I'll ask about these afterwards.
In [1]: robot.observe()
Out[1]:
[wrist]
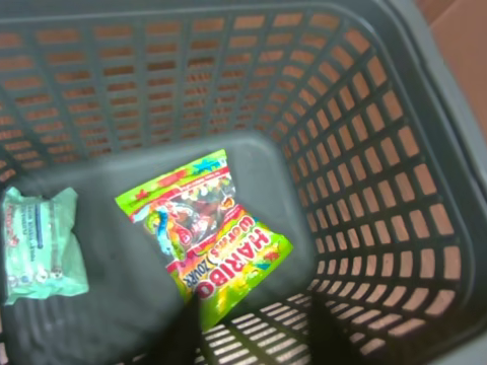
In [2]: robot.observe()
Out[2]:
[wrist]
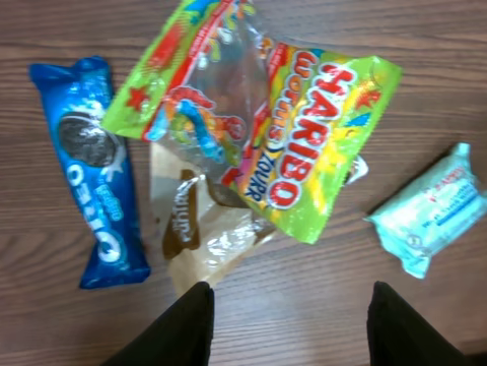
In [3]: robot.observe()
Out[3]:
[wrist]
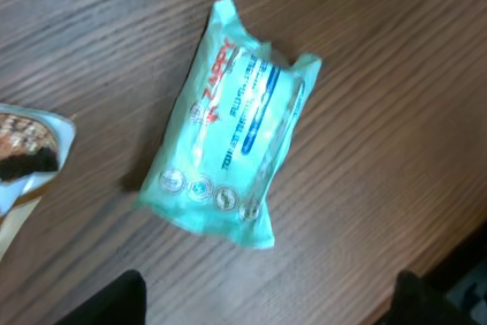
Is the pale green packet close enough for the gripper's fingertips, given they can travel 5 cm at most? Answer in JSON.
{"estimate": false}
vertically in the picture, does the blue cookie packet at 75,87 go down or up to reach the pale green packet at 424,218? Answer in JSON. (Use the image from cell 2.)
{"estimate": "down"}
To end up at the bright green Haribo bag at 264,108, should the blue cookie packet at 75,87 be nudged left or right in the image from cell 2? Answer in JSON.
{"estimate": "right"}
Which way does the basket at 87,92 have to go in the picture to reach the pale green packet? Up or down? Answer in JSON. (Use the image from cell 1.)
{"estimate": "down"}
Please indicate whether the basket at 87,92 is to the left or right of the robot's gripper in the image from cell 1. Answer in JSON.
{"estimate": "left"}
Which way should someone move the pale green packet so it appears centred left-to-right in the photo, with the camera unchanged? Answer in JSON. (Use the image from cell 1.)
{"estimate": "right"}
